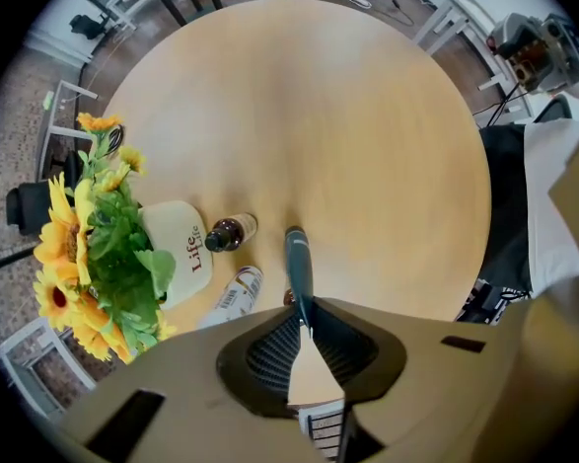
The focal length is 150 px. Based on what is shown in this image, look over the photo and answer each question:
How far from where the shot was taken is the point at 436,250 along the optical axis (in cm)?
18.9

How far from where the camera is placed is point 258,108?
16.2cm

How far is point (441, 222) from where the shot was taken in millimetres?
179

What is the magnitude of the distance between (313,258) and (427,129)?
27.6 cm

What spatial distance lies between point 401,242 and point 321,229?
0.129 meters

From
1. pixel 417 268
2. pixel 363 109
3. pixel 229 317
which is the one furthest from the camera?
pixel 417 268

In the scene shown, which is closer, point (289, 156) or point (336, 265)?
point (289, 156)

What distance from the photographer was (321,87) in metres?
0.150

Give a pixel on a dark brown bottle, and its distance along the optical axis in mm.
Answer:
(230, 232), 134 mm

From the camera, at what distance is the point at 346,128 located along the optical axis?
0.162 meters

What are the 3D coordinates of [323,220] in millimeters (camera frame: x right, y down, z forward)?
(43, -14, 190)

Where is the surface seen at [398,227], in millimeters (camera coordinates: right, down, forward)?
(160, -4, 185)

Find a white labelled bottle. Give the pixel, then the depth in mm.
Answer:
[234, 293], 149 mm

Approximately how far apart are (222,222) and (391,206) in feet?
0.698

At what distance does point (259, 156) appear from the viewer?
0.579 ft

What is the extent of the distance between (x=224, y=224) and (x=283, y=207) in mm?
79

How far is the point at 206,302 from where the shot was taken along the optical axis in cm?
22.8

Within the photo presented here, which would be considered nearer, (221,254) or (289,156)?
(289,156)

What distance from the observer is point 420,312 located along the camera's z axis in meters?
0.218

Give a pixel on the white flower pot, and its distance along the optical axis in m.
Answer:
(185, 259), 0.156 m
